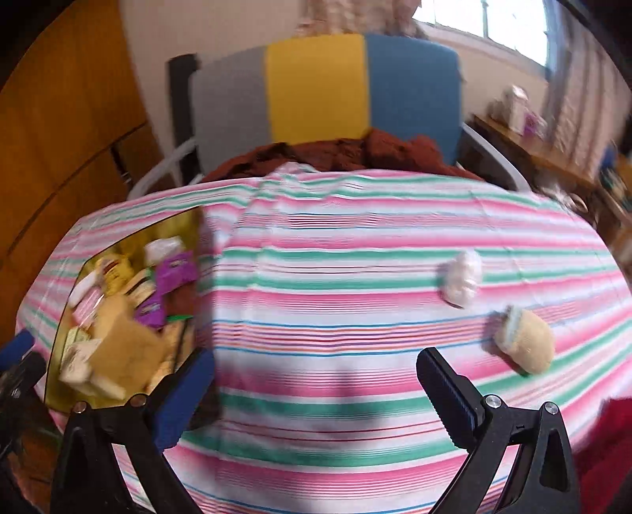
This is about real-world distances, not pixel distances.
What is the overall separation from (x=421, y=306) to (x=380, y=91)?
32.51 inches

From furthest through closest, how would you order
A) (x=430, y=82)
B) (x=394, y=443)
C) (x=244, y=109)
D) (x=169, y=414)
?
(x=244, y=109) → (x=430, y=82) → (x=394, y=443) → (x=169, y=414)

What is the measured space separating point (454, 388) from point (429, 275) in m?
0.214

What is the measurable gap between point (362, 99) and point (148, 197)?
30.35 inches

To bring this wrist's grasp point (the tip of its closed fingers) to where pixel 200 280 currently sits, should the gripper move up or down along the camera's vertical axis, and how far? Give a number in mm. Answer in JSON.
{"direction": "up", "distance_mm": 33}

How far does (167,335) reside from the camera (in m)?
0.215

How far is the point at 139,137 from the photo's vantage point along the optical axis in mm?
962

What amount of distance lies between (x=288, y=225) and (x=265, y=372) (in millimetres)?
208

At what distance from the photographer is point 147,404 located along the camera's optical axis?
0.061m

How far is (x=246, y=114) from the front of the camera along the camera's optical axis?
788 mm

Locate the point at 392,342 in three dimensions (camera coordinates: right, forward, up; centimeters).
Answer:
(7.4, 22.0, -6.3)

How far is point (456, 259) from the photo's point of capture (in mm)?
243

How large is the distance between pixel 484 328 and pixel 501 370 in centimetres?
5.2

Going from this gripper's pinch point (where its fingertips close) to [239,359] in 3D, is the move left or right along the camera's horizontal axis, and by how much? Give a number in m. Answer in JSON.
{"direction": "left", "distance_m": 0.074}

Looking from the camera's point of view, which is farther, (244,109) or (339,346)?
(244,109)

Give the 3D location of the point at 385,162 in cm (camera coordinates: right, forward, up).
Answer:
(16.5, 50.4, 26.6)

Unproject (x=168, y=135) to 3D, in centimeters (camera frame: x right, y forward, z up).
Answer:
(-91.4, 112.6, 88.4)

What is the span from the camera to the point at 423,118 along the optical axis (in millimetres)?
698

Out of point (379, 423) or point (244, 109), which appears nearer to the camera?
point (379, 423)

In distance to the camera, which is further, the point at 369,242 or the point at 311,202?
the point at 311,202

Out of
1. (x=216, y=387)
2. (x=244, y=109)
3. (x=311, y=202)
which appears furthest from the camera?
(x=244, y=109)

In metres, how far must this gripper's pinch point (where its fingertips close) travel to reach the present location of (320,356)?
0.097

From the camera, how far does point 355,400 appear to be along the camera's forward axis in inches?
7.45

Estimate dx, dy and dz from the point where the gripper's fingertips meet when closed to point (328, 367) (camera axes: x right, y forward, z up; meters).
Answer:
(0.011, 0.081, -0.045)

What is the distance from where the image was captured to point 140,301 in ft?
0.844

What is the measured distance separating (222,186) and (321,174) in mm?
202

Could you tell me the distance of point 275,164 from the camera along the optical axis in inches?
24.54
